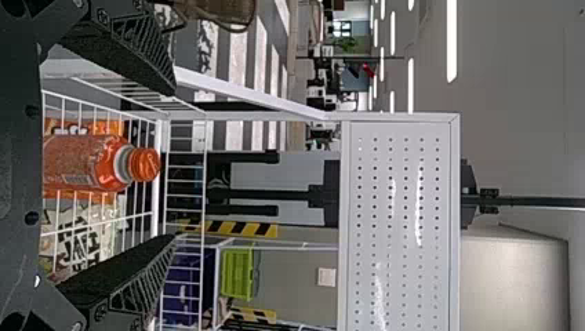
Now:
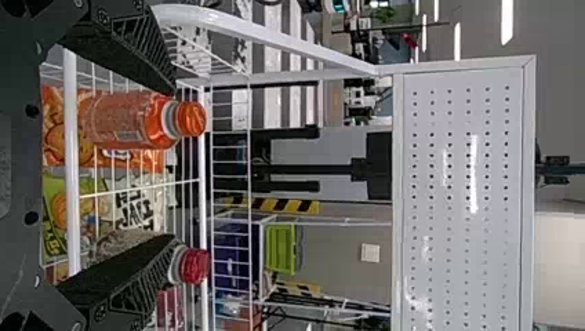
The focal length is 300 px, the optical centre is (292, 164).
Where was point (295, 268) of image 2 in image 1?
[252, 293]
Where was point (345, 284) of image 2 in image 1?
[301, 309]
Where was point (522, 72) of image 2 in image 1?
[449, 127]
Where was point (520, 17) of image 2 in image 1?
[462, 59]
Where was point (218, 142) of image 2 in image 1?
[176, 162]
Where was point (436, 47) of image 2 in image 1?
[392, 79]
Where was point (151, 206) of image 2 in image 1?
[98, 239]
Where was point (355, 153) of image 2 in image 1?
[313, 180]
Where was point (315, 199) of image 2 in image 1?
[273, 222]
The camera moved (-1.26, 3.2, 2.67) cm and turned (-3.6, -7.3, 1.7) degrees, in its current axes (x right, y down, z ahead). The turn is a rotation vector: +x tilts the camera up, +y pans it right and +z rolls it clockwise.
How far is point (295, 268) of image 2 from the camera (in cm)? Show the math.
Same point in image 1: (252, 293)
Lens distortion: small
Without the rotation = (252, 293) rotated by (3.6, 7.3, -1.7) degrees = (294, 271)
Shift in y = 271 − 268 = 3 px, too small to triangulate
Depth by eye ≈ 198.1 cm
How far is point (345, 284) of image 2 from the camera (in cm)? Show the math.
Same point in image 1: (301, 309)
Lens distortion: small
Without the rotation = (301, 309) rotated by (3.6, 7.3, -1.7) degrees = (343, 287)
Shift in y = 287 − 284 = 3 px, too small to triangulate
Depth by eye ≈ 214.3 cm
